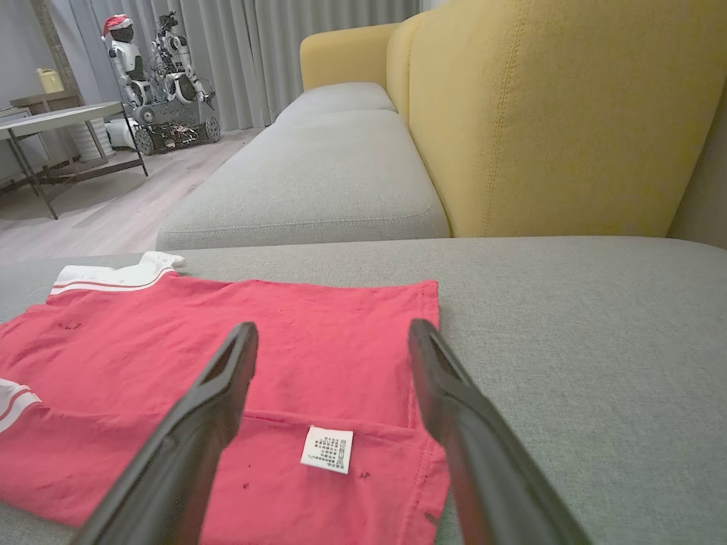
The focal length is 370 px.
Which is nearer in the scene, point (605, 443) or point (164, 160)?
point (605, 443)

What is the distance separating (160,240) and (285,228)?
0.253 meters

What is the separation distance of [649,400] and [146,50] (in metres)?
4.309

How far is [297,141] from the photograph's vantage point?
41.37 inches

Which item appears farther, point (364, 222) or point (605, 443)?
point (364, 222)

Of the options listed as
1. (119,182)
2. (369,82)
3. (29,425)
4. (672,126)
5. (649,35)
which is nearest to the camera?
(29,425)

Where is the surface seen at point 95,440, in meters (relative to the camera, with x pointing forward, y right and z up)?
(0.219, -0.176, -0.111)

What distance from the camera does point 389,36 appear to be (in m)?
2.567

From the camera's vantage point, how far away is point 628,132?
20.76 inches

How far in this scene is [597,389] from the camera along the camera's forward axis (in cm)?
25.8

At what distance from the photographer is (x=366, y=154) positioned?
90.4cm

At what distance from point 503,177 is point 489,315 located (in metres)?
0.319

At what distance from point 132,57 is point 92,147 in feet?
2.941

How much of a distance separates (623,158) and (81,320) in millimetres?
692

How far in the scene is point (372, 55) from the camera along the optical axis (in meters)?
2.634

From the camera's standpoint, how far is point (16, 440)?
218 mm

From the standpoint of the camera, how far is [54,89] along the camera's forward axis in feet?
8.343

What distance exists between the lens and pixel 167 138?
3.070 metres

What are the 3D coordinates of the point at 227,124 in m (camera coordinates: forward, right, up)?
(3.705, -1.356, 1.473)

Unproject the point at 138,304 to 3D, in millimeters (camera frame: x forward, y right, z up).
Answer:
(357, -229, -32)

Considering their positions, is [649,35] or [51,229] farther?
[51,229]

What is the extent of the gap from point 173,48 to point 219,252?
339.1 centimetres

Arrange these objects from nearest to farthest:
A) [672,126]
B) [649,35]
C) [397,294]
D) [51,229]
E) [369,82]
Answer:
[397,294] < [649,35] < [672,126] < [51,229] < [369,82]
